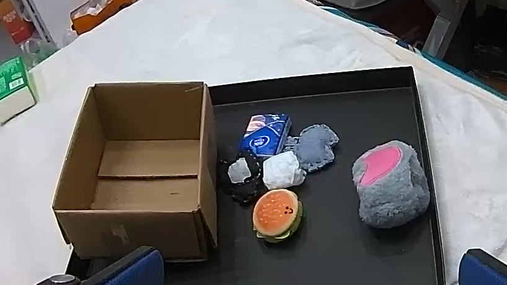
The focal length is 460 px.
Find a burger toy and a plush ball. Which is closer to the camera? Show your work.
Burger toy: at (277, 215), depth ≈ 43.7 cm
Plush ball: at (391, 187), depth ≈ 39.2 cm
Compare the depths: 39.2 < 43.7
Answer: plush ball
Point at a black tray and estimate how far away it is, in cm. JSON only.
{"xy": [380, 273], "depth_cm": 40.4}
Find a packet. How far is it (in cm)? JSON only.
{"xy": [264, 135], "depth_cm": 52.4}
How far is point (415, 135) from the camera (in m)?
0.511
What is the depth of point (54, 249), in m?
0.492
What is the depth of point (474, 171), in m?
0.456
